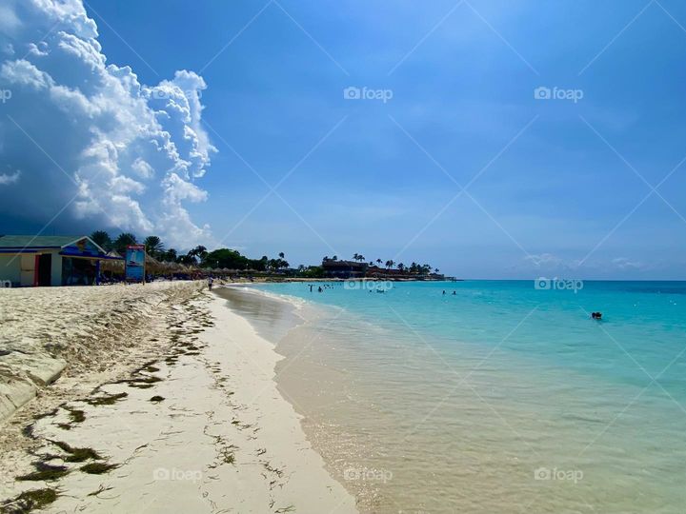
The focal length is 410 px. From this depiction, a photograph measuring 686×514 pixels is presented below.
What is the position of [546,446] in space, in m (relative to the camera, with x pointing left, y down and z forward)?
(-2.81, 2.63, 5.63)

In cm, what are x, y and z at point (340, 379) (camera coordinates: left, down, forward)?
(5, 269, 900)

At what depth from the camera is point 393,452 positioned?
5291mm

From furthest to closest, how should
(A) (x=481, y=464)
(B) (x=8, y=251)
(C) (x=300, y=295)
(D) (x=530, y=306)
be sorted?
(C) (x=300, y=295) → (D) (x=530, y=306) → (B) (x=8, y=251) → (A) (x=481, y=464)

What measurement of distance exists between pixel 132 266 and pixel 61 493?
47534 mm

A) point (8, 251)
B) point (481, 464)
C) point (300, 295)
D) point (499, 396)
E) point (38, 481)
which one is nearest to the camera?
point (38, 481)

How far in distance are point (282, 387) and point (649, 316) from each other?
3355 centimetres

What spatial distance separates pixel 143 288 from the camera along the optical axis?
3087 cm

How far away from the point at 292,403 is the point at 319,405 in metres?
0.46

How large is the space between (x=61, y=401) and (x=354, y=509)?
464 centimetres

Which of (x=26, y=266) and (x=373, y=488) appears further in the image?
(x=26, y=266)

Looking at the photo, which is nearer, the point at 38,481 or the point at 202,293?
the point at 38,481

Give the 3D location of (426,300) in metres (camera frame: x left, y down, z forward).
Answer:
(-9.85, 5.20, 48.43)

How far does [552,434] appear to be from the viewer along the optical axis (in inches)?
238

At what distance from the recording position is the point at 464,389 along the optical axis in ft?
27.4

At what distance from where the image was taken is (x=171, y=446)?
476cm

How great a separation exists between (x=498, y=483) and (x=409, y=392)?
3.48 meters

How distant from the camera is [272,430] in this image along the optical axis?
564 cm

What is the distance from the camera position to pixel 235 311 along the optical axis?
2477 centimetres

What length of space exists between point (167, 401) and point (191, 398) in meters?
0.39

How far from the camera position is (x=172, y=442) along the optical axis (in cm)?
489

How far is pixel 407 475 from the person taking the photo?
15.4 ft
